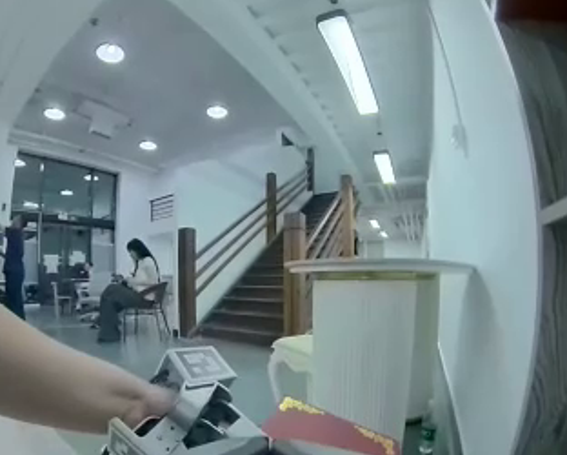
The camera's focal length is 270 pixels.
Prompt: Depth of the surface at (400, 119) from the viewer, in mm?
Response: 3024 millimetres

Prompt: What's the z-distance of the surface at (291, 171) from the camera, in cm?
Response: 595.1 centimetres

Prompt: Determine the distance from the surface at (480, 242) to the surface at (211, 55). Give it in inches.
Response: 210.7 inches

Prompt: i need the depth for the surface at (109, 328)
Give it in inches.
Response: 106.9 inches

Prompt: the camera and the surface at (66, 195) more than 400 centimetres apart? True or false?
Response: true

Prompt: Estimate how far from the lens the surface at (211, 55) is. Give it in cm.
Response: 471.6 centimetres

